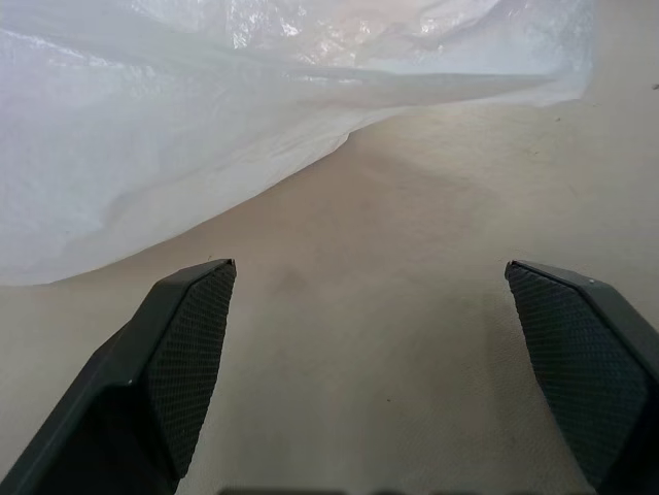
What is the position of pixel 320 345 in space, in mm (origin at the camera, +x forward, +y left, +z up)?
(110, 3, -26)

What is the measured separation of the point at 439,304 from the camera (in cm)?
11.3

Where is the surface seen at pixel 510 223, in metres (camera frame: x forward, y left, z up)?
(0.130, -0.057, 0.009)

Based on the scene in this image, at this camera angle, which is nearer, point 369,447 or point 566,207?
point 369,447

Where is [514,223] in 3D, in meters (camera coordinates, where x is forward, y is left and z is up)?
(0.130, -0.058, 0.009)

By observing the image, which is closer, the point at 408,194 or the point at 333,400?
the point at 333,400

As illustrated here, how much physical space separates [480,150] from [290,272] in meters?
0.083

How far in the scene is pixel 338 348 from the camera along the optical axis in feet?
0.359

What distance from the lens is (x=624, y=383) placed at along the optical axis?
0.206 ft

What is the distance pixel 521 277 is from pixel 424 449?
4.5cm

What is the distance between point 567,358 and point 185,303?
71 mm

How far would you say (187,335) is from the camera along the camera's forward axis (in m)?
0.073

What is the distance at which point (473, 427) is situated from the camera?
0.091 metres

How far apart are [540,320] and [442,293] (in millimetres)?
30

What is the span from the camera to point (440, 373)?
100 millimetres

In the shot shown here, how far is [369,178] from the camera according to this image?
0.148 metres

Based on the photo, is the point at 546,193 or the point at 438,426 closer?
the point at 438,426

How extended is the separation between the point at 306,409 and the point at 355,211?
67mm

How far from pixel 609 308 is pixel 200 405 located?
0.249 feet

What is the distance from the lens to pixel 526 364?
0.317 ft

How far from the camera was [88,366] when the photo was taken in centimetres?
6.2
